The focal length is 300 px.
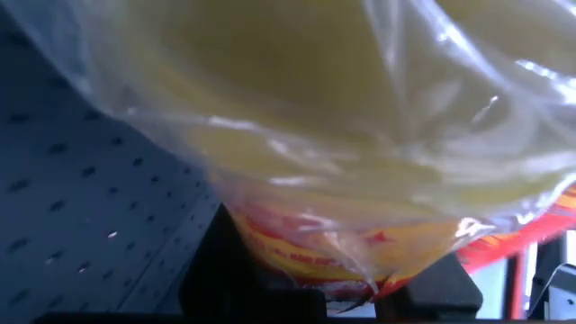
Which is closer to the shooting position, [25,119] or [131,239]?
[25,119]

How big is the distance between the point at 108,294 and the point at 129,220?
5.8 centimetres

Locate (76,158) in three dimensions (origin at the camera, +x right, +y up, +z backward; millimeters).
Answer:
(-117, 5, -168)

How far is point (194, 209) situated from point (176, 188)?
40mm

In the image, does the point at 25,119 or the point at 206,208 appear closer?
the point at 25,119

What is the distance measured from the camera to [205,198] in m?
0.297

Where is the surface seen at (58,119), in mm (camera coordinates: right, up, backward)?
(-116, 25, -153)

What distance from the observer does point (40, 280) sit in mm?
170

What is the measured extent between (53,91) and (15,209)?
0.200ft

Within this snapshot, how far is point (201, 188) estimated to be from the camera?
0.286 m

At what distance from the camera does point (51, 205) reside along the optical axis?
0.163 m

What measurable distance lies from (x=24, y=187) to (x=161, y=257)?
0.134m

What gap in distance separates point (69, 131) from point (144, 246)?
0.373 ft

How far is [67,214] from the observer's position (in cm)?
17.3

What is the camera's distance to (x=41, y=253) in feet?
0.545

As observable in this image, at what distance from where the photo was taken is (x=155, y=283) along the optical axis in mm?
265

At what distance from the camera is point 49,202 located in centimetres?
16.2

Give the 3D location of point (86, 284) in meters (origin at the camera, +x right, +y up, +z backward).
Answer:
(-0.133, -0.078, -0.200)

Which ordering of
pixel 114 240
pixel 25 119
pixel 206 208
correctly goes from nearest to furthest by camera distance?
pixel 25 119
pixel 114 240
pixel 206 208

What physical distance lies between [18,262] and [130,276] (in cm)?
8.8

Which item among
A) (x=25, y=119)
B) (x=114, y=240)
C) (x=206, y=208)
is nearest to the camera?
(x=25, y=119)

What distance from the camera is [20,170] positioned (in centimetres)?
14.5

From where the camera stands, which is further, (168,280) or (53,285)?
(168,280)
